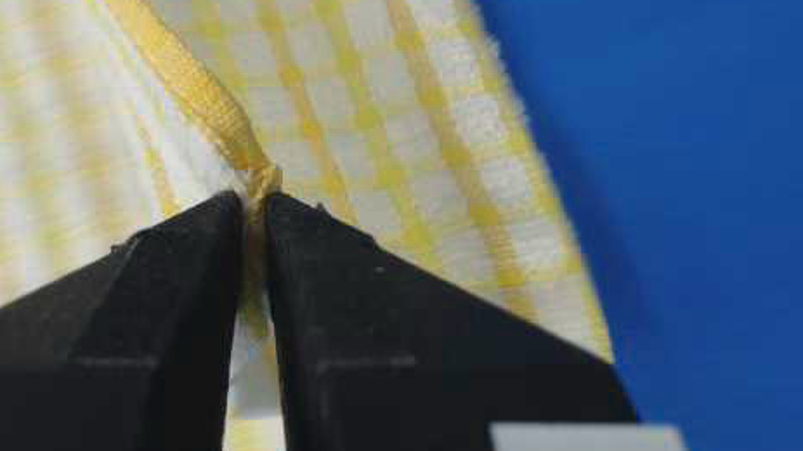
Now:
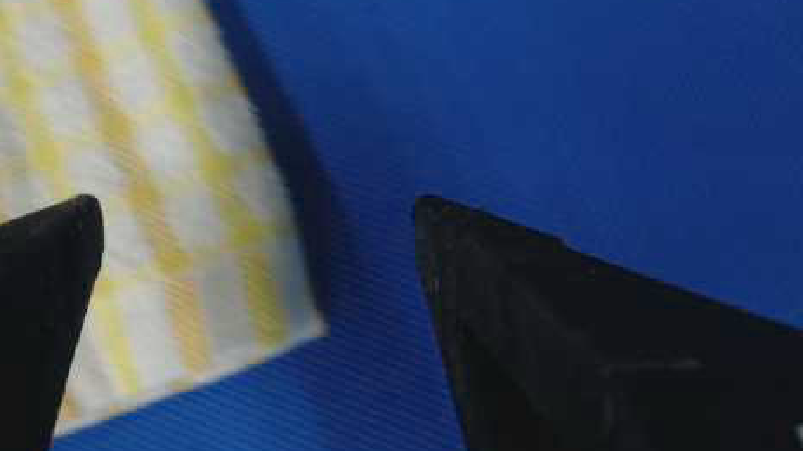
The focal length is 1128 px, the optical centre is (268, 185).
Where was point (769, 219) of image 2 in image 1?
out of view
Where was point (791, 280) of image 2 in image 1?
out of view
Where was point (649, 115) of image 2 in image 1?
out of view
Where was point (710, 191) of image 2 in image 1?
out of view
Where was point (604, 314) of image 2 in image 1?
on the gripper
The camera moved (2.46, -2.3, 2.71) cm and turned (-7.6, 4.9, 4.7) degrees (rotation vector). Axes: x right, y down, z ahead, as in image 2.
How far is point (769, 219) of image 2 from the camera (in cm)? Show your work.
Same point in image 1: out of view, so can't triangulate
Estimated depth: about 18.8 cm
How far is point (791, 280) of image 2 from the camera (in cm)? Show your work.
Same point in image 1: out of view, so can't triangulate
Estimated depth: about 18.6 cm
